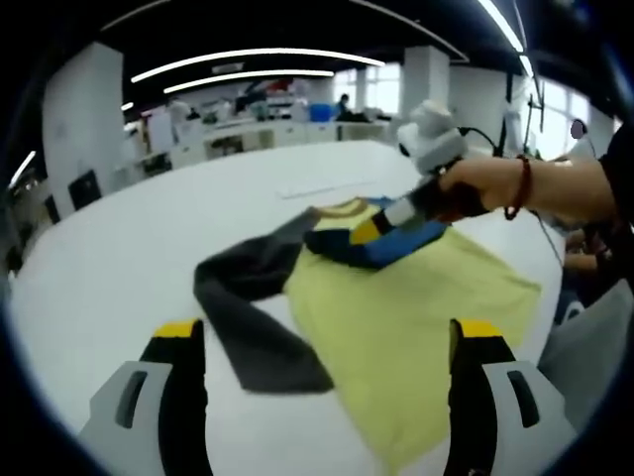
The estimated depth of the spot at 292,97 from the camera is 5359 millimetres.
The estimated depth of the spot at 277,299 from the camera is 247 millimetres.
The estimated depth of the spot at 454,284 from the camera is 257 millimetres.
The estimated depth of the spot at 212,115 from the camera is 4515 millimetres.
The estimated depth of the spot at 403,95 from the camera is 3794 millimetres.
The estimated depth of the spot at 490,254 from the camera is 303 millimetres.
